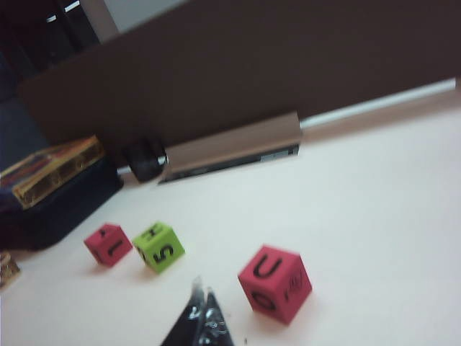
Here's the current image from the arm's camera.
Operator: Is the lime-green block @ (159, 246) less than 80 cm from the gripper's fingertips? (Y/N)
Robot: Y
